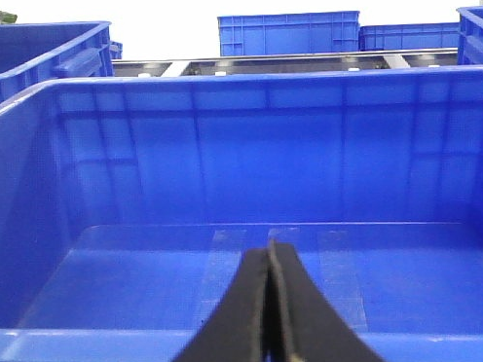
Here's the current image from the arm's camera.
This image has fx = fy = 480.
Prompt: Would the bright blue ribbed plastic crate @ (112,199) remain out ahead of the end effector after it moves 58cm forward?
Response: no

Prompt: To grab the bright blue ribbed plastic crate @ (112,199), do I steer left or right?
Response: left

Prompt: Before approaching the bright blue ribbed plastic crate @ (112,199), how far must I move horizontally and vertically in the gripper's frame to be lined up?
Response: left: 15.8cm; down: 15.0cm

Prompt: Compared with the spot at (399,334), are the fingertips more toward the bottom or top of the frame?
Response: top

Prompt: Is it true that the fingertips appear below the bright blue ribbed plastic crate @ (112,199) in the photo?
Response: yes

